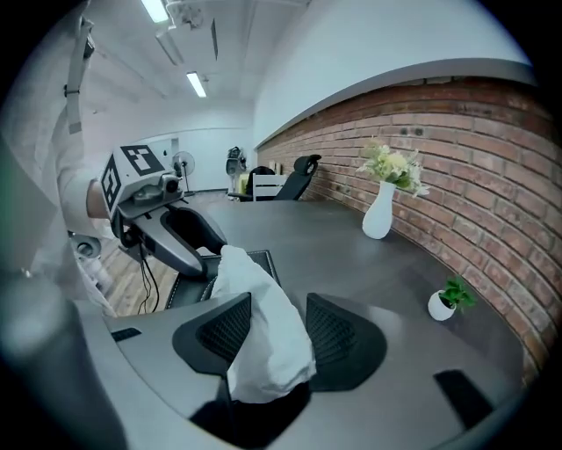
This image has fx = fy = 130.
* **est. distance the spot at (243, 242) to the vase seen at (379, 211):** 47 cm
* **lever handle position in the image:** No lever handle visible
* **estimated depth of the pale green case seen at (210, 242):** Not visible
